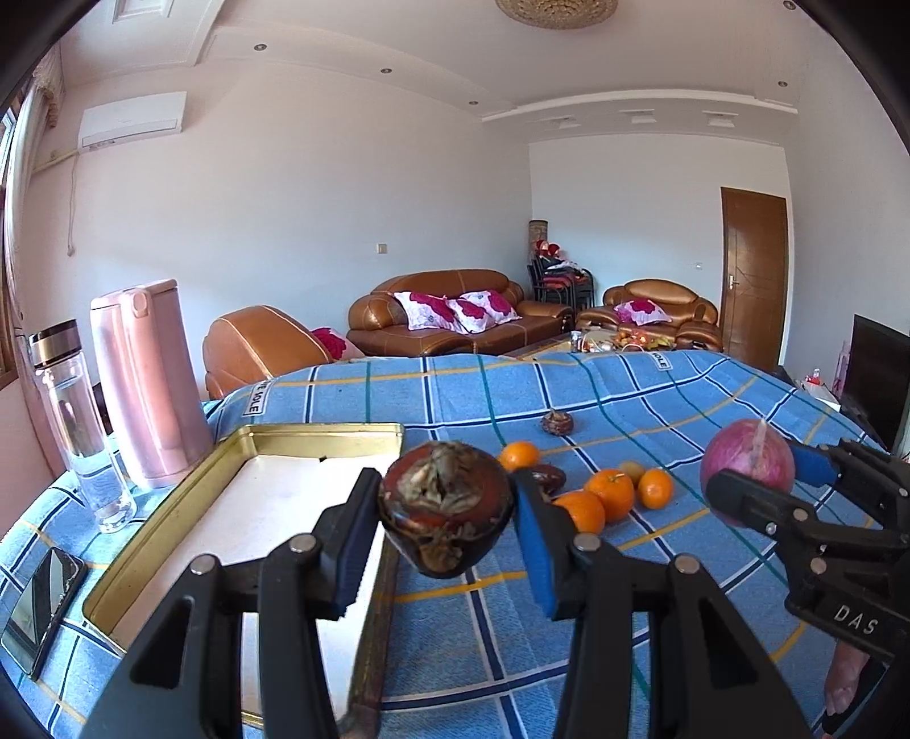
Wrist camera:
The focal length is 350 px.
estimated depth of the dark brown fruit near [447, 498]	0.097m
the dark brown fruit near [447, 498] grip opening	0.041m
